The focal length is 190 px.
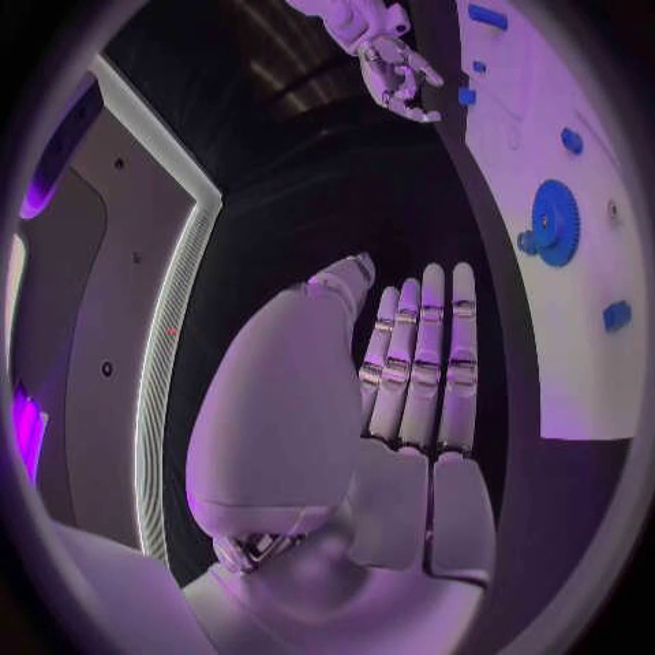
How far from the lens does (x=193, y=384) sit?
85.5 centimetres

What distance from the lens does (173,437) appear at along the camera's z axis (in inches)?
33.70

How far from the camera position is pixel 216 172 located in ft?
3.904

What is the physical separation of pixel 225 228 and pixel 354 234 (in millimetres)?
992

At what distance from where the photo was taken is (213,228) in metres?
1.227

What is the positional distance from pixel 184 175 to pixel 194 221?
0.361 metres

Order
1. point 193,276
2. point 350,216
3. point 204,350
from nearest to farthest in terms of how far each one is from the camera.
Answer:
point 350,216 < point 204,350 < point 193,276

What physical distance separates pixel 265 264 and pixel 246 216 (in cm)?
46.0

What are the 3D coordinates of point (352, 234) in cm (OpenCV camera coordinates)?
(8.2, -27.8, 65.6)

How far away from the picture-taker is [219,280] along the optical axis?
0.968m

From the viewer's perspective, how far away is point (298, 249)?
753 mm

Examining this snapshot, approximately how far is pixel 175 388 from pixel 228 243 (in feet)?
2.770

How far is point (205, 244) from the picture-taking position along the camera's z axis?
119.5 cm

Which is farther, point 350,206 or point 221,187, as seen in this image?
point 221,187

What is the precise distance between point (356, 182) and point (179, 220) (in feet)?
4.296

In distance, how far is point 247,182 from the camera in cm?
119.5

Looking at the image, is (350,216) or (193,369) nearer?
(350,216)

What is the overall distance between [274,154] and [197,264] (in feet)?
2.835

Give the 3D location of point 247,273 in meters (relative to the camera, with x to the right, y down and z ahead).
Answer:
(-0.415, -0.216, 0.860)

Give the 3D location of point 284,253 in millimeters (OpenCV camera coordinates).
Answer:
(-205, -264, 785)

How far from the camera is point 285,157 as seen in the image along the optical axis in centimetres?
104.5

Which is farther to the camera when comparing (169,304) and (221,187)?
(221,187)

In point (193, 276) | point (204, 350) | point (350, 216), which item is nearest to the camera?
point (350, 216)
